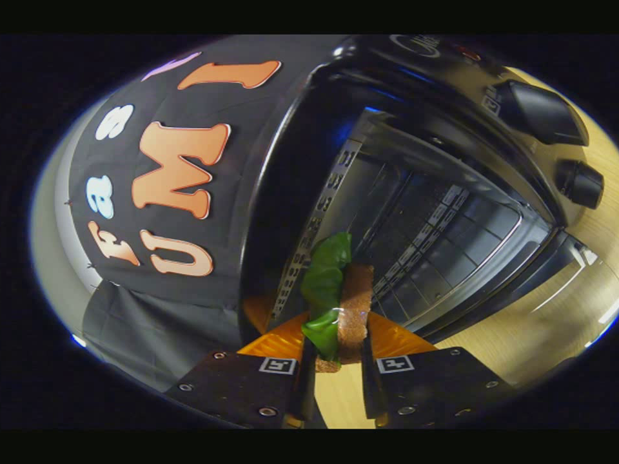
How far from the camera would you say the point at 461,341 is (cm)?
Somewhere near 14.2 centimetres.

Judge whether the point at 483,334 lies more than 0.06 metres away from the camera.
Yes.

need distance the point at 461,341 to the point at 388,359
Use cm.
Somewhere around 15.7 centimetres.

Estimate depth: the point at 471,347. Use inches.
It's 5.0 inches away.

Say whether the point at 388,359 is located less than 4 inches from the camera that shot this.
Yes.

